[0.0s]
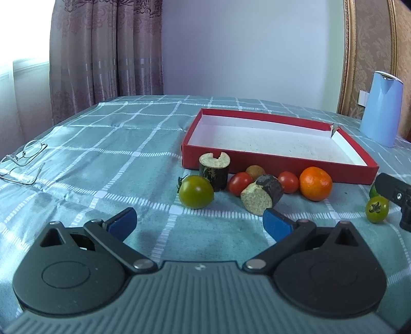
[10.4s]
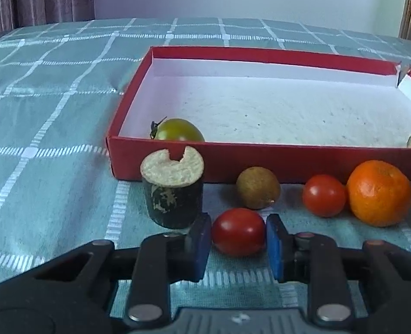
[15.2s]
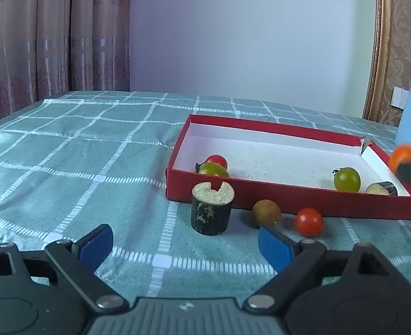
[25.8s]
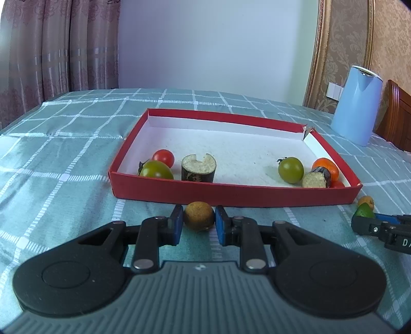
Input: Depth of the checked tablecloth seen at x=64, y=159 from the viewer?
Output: 0.22m
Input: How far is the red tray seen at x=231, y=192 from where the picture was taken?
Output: 0.18m
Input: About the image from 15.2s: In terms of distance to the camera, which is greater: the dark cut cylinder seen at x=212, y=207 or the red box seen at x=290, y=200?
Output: the red box
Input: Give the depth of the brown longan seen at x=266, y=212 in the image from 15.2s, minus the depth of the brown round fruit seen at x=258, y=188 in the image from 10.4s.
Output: 0.03m
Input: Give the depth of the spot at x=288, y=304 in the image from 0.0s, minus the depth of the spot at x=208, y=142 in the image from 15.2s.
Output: -0.35m
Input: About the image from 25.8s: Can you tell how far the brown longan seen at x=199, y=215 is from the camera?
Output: 0.14m
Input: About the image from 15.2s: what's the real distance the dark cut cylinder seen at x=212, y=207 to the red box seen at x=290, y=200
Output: 0.08m
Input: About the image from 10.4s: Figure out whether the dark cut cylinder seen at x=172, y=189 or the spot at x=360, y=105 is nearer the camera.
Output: the dark cut cylinder seen at x=172, y=189
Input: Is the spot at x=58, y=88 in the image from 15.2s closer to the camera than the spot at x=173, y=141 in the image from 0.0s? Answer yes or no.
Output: no
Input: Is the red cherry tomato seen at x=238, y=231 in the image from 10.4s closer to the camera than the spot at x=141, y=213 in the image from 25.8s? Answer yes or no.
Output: yes
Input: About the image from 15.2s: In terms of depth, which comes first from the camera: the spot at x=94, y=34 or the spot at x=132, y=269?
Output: the spot at x=132, y=269
